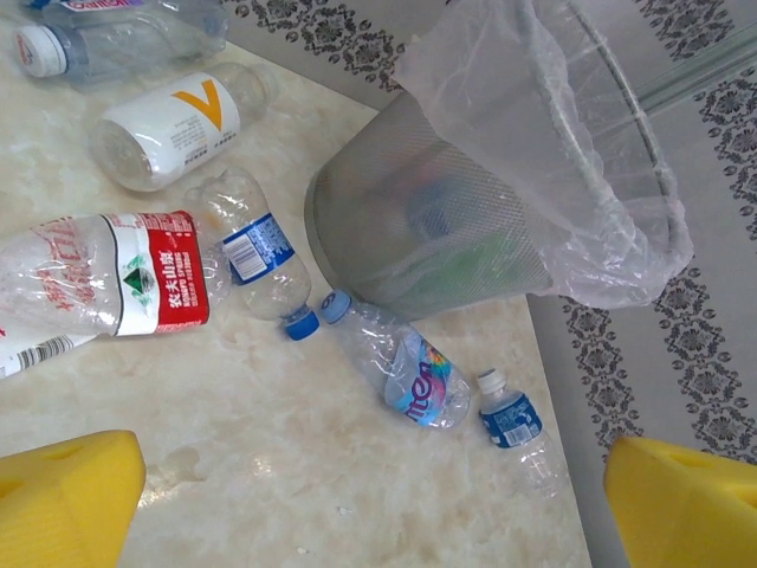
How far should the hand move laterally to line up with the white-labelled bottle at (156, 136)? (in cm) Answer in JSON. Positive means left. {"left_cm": 15.9}
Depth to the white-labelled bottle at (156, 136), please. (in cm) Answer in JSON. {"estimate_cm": 33.6}
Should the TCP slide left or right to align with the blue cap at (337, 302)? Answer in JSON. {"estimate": "left"}
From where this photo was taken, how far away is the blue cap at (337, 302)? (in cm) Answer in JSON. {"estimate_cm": 43.7}
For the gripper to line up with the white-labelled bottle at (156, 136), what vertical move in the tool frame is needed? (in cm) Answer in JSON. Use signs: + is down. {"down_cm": -2.3}
